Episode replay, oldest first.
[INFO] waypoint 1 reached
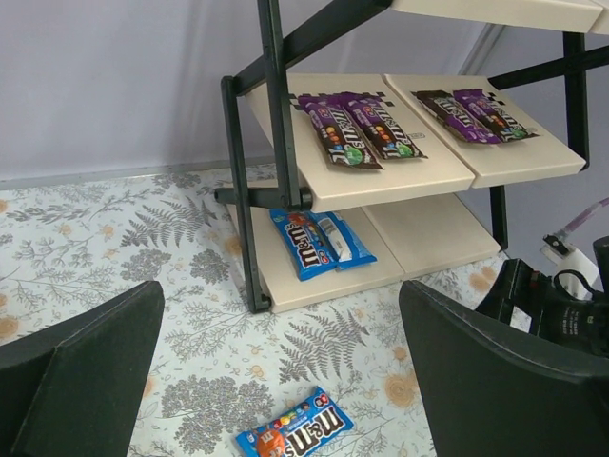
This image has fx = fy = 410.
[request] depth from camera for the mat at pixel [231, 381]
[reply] Approx. 49.9 cm
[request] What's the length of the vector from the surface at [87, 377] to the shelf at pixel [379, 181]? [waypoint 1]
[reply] Approx. 39.8 cm
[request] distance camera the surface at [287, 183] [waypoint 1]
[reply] Approx. 41.0 cm
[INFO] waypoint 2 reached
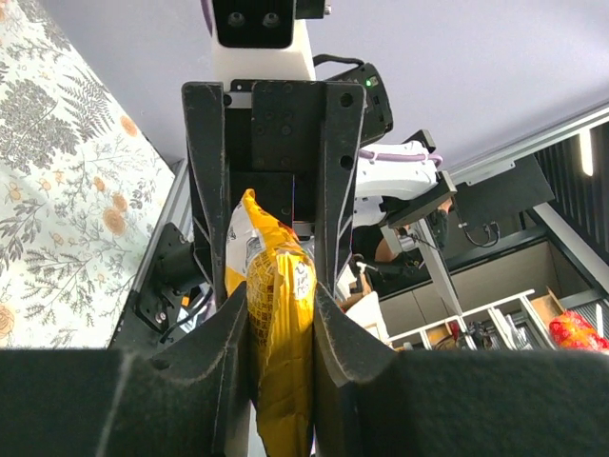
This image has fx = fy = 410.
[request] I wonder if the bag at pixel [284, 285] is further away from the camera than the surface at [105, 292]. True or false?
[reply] False
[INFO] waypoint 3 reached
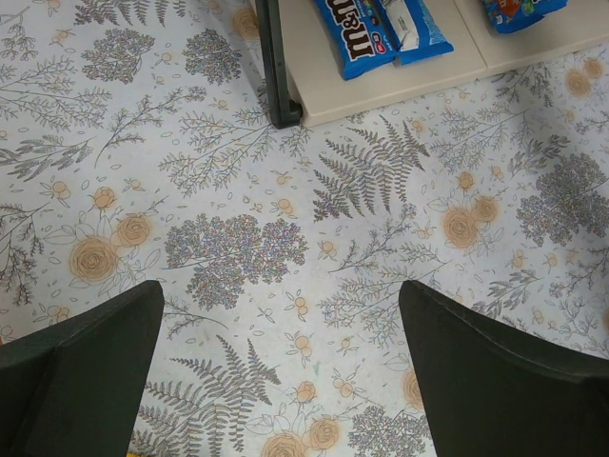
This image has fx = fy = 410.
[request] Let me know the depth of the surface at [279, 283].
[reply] Approx. 38.3 cm
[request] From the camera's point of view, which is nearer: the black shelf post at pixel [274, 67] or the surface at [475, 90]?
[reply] The black shelf post at pixel [274, 67]
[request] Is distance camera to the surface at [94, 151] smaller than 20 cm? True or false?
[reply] False
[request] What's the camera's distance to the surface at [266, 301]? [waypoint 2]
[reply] Approx. 11.0 cm
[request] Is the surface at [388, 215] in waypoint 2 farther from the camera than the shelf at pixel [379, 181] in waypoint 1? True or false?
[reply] True
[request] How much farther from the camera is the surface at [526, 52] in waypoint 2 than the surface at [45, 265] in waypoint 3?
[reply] 41.6 cm
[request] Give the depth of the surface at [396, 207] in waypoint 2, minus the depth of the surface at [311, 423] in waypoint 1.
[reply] 9.3 cm
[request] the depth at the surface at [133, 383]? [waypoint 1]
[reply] Approx. 11.6 cm
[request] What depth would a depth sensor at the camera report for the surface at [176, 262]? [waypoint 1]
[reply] Approx. 59.0 cm
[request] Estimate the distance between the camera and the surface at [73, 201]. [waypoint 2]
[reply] Approx. 49.2 cm
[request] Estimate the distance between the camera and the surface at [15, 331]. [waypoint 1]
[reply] Approx. 46.7 cm
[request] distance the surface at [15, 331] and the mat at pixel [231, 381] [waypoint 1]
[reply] Approx. 26.3 cm
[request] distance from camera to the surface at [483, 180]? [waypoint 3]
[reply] Approx. 46.9 cm
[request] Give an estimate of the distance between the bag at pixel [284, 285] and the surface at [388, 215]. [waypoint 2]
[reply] Approx. 48.4 cm
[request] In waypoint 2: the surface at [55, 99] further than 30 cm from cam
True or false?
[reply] True
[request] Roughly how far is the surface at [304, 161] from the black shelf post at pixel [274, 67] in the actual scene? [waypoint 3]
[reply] Approx. 9.5 cm
